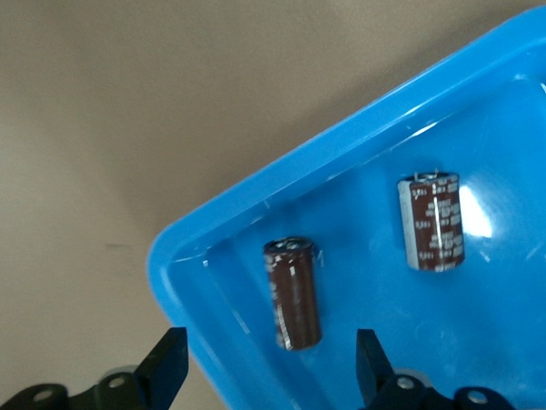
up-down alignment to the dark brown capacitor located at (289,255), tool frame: 4.1 cm up
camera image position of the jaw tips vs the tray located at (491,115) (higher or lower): lower
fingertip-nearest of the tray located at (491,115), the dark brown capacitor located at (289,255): dark brown capacitor
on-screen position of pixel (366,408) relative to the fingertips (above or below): below
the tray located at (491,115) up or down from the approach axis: up
